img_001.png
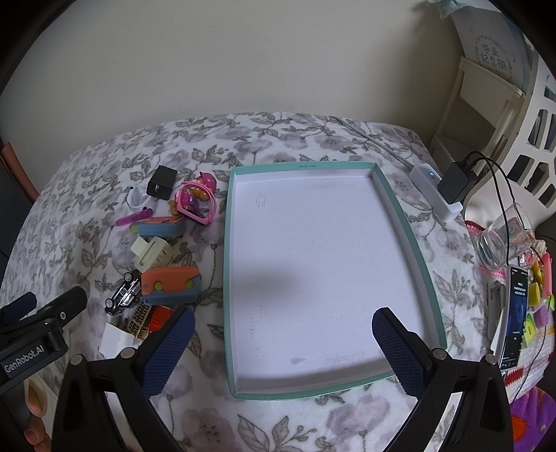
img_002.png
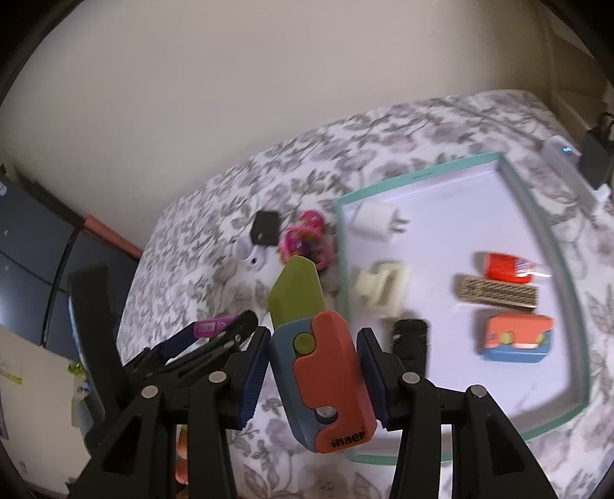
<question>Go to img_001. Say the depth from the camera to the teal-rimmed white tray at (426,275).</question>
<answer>~8.4 in</answer>
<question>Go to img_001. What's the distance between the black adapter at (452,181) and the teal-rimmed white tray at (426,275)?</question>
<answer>~6.7 in</answer>
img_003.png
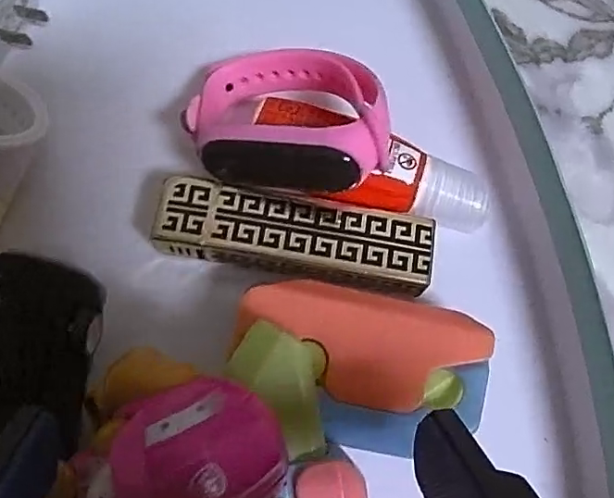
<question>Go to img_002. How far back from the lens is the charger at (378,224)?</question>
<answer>~9.7 in</answer>
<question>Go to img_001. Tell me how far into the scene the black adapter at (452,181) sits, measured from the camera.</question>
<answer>~9.7 in</answer>
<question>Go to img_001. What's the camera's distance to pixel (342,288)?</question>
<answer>~9.2 in</answer>
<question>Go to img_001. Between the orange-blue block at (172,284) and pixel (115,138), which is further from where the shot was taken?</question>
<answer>pixel (115,138)</answer>
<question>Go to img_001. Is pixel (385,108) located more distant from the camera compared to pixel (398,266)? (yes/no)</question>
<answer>yes</answer>
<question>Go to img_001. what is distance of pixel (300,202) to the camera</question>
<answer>~11.7 in</answer>
